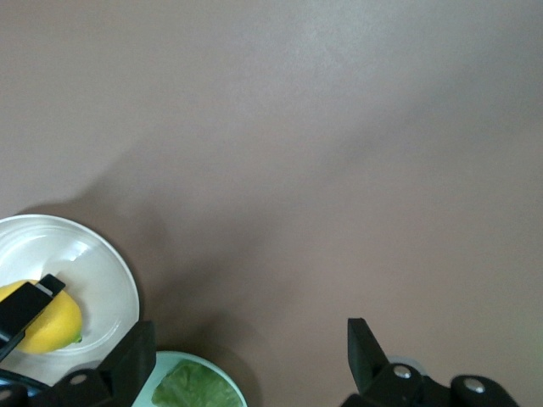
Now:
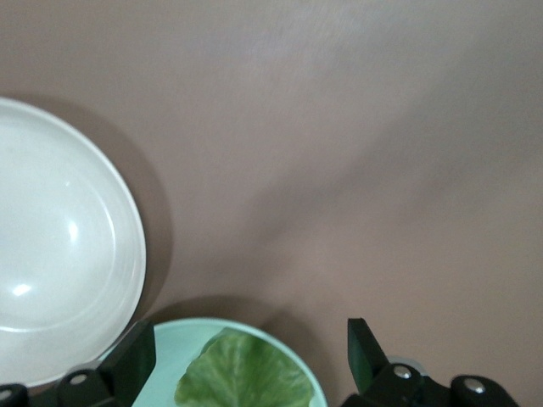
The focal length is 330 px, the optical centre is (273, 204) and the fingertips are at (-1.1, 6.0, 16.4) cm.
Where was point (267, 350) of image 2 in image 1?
[212, 375]
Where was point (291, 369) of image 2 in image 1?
[227, 387]
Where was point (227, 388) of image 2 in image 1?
[183, 397]
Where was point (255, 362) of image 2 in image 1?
[204, 382]
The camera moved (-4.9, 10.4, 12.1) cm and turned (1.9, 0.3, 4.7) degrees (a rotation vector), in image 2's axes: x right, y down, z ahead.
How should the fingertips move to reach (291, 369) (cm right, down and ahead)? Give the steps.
Match in image 1: (227, 387)
Lens distortion: small
Without the rotation = (227, 387) rotated by (-1.9, -0.3, -4.7) degrees = (240, 405)
Shift in x = 240 - 291 = -51 px
Pixels from centre = 240 - 273 = -33 px
Depth = (focal length * move right - pixels from centre * move ahead) / shift = (330 * (-4.9) - (-33) * 12.1) / (-51) = (-1617 - (-399.3)) / (-51) = -1217.7 / (-51) = 23.9 cm
Right of the camera = (x - centre x) * depth / focal length = (291 - 273) * 23.9 / 330 = 1.3 cm
Down from the camera = (y - centre y) * depth / focal length = (369 - 204) * 23.9 / 330 = 11.9 cm
Offset = (right, down, depth) - fingertips = (1.3, 11.9, 23.9) - (-1.1, 6.0, 16.4) = (2.4, 5.9, 7.5) cm
Between the fingers? no
